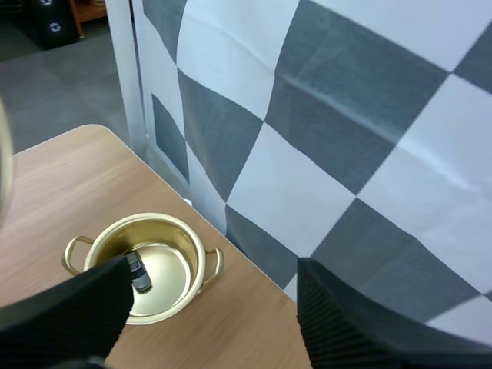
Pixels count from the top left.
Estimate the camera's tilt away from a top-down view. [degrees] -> 39
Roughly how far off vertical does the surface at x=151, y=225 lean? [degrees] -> 10
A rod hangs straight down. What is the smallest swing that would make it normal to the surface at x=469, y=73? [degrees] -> 86
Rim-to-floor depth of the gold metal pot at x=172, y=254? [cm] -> 6
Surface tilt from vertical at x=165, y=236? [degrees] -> 9
